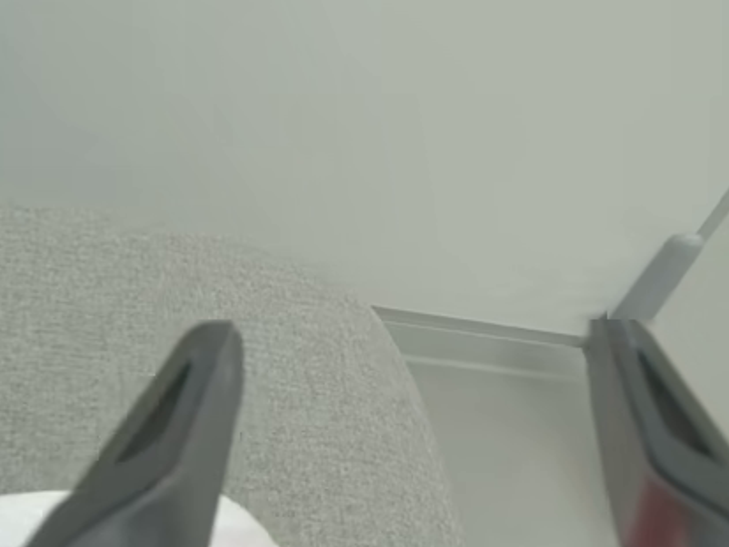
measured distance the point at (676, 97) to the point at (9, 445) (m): 0.684
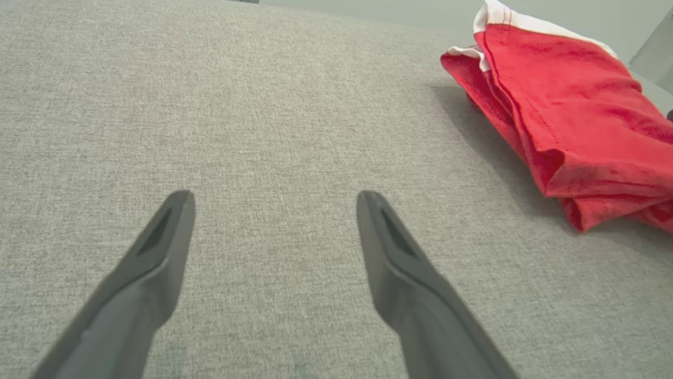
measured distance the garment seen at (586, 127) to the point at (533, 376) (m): 0.150
